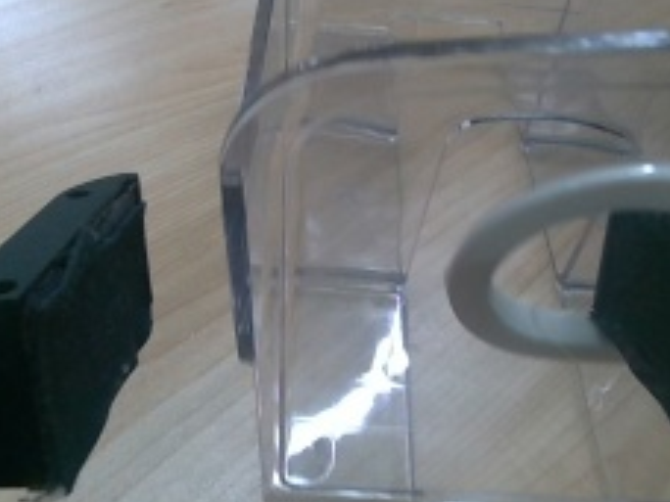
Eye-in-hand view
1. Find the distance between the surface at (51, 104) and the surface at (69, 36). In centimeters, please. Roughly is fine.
5
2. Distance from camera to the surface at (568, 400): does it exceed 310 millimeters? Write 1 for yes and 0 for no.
0
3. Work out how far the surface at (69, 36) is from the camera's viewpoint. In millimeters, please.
305
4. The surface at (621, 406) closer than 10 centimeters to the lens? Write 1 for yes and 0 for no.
0
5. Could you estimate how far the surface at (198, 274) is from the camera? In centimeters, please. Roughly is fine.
22
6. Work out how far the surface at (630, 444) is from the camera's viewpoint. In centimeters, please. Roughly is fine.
19
